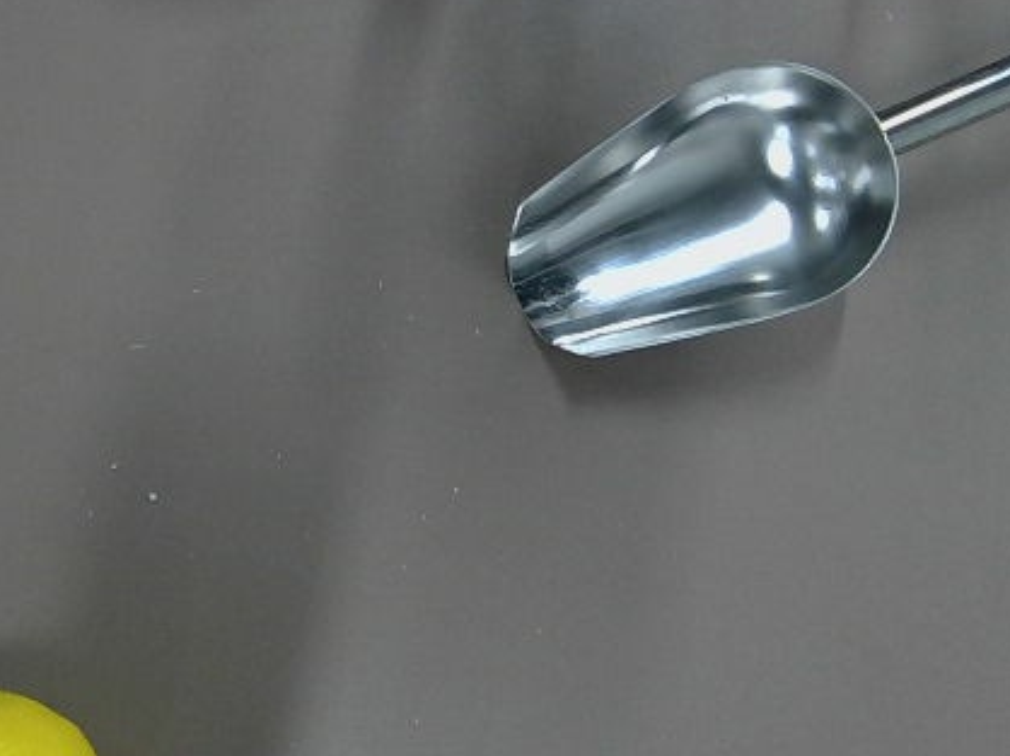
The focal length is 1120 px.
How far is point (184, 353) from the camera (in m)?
0.448
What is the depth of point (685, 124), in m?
0.437
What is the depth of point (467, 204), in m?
0.461
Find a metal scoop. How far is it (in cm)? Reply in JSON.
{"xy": [735, 208], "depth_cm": 43.4}
